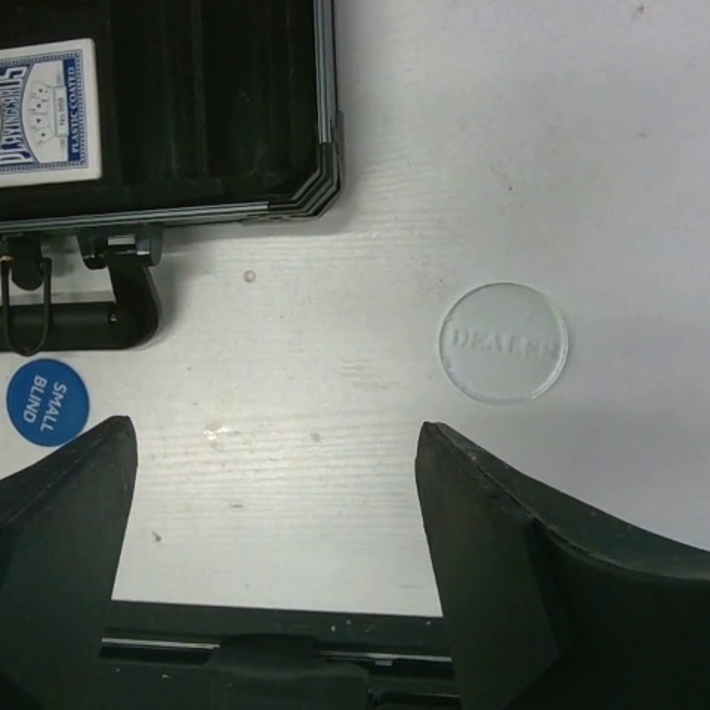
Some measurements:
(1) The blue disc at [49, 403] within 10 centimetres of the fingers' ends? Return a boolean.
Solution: false
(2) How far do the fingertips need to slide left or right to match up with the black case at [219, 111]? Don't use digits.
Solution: left three centimetres
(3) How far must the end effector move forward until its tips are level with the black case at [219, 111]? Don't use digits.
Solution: nineteen centimetres
